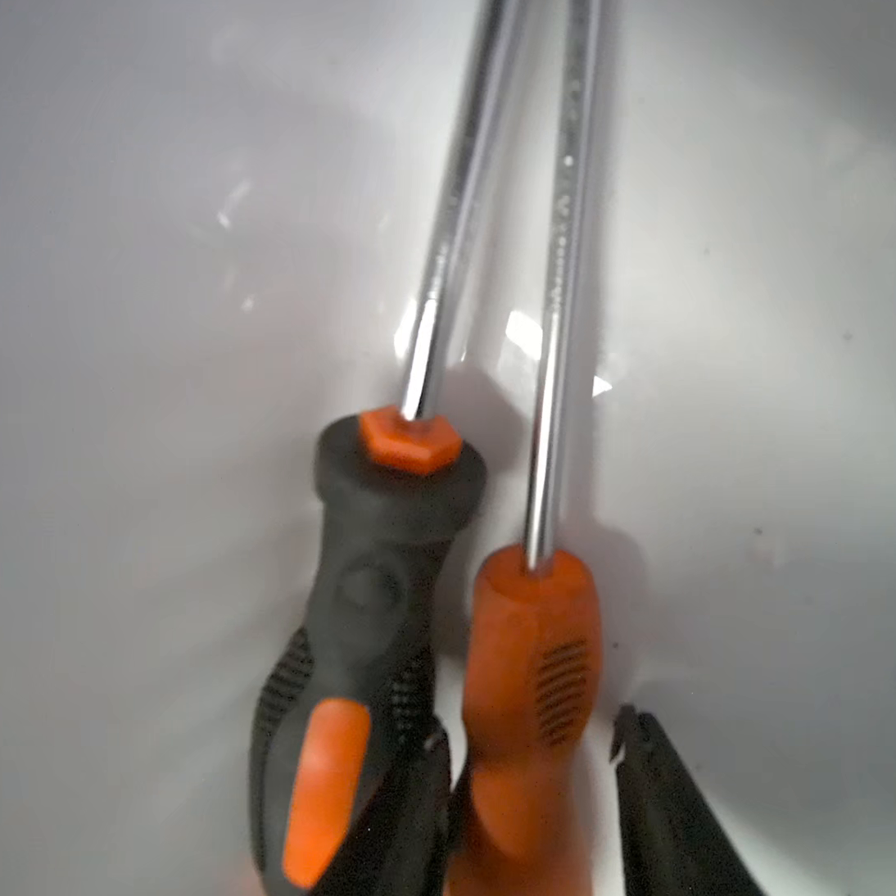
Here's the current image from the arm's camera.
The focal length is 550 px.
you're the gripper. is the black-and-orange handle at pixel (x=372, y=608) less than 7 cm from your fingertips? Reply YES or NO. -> YES
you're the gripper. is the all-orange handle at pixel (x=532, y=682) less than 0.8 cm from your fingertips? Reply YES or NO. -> NO
